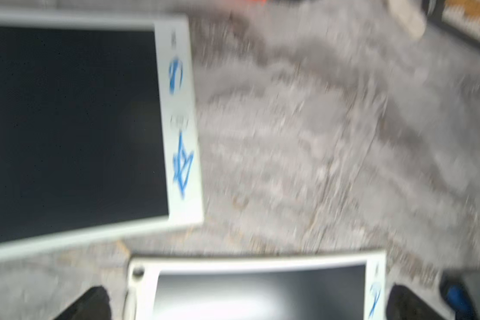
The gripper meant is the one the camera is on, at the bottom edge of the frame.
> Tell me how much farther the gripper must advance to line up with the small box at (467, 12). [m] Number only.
0.344
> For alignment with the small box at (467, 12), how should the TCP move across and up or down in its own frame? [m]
right: 0.279; up: 0.059
